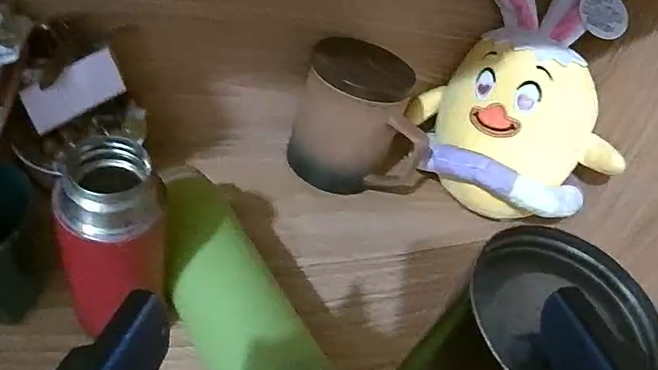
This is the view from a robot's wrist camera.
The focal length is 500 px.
Tell me how wide the brown mug is. 10.9 cm or so.
What distance is the yellow chick plush from the camera at? It's roughly 41.2 cm from the lens.
